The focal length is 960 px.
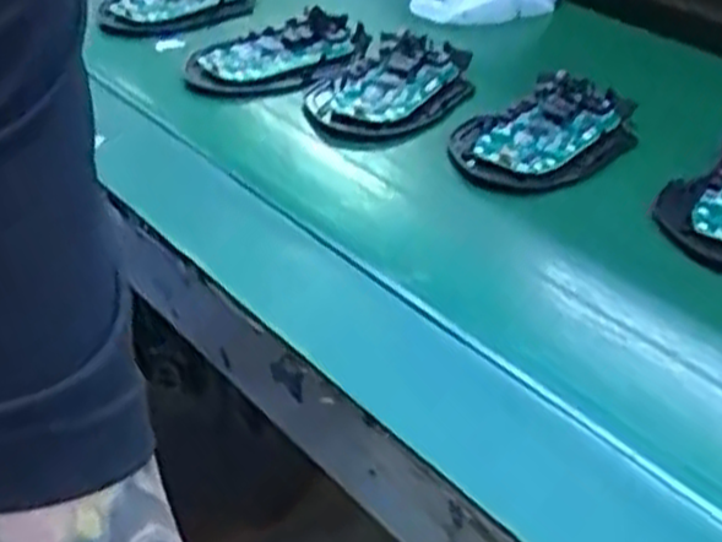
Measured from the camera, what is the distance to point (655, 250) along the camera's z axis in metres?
0.412

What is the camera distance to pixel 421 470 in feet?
1.038

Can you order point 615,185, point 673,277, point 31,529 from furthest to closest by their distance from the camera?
point 615,185, point 673,277, point 31,529

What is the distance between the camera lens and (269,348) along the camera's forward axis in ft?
1.208

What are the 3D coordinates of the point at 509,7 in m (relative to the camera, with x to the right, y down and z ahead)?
(0.096, -0.171, 0.619)

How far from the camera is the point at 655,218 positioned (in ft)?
1.441

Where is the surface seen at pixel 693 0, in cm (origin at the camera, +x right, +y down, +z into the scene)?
(22.2, -18.1, 63.1)

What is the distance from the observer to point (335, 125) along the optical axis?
498mm

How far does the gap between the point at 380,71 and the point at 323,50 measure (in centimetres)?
5.4

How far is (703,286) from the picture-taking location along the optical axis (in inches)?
15.69

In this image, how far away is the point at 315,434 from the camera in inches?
14.55

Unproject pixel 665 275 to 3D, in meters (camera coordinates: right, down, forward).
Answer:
(0.130, 0.002, 0.403)

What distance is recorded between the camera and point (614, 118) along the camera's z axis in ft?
1.620

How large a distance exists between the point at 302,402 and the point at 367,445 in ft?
0.129

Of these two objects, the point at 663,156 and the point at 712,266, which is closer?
the point at 712,266

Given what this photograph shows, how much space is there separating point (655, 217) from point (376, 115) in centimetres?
14.9

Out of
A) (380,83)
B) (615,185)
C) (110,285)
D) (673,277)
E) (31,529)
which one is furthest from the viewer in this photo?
(380,83)

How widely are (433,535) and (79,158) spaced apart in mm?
170

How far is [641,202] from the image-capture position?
445mm

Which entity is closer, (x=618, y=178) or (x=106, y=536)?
(x=106, y=536)

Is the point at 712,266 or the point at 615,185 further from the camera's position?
the point at 615,185

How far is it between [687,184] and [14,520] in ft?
1.102

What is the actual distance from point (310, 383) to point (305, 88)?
0.218 metres
